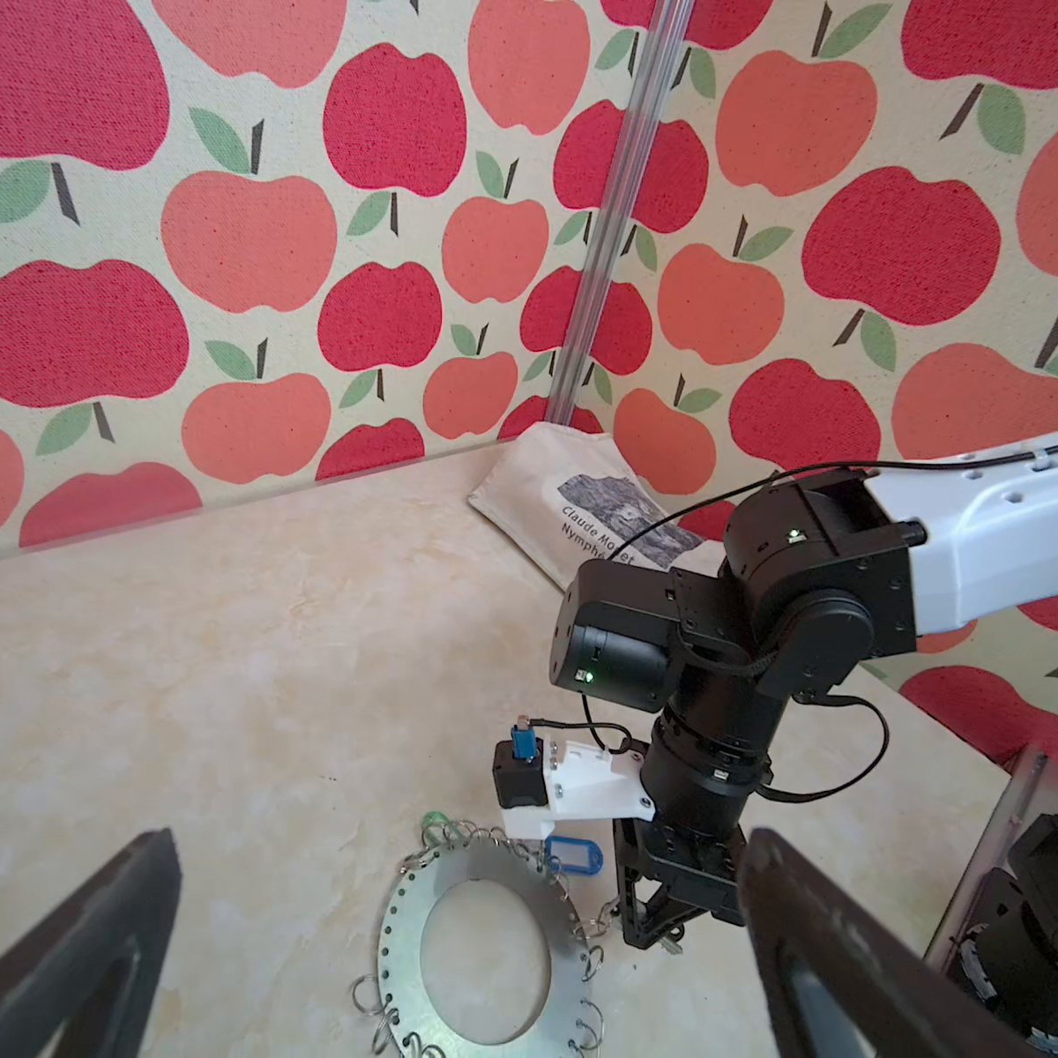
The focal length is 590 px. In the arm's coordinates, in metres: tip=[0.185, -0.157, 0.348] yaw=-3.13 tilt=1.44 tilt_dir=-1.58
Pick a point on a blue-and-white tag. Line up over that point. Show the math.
Blue-and-white tag: at (574, 858)
Where the gripper would land: below the image
Gap right in the image: about 0.151 m
Gap up in the image: about 0.188 m
Image right, in the arm's axes = (cos(yaw), sin(yaw)) = (cos(-3.13), sin(-3.13)) = (-1.000, -0.012)
Image up, in the arm's axes = (-sin(yaw), cos(yaw)) = (0.012, -1.000)
Move = gap right * image right + gap up * image up = 0.151 * (-1.000, -0.012) + 0.188 * (0.012, -1.000) = (-0.149, -0.190) m
Goal = tip + move = (0.185, -0.157) + (-0.149, -0.190) = (0.036, -0.347) m
Distance to move = sqrt((-0.149)^2 + (-0.190)^2) = 0.241 m
Lined up before moving (within 0.02 m)? 0.241 >= 0.02, so no
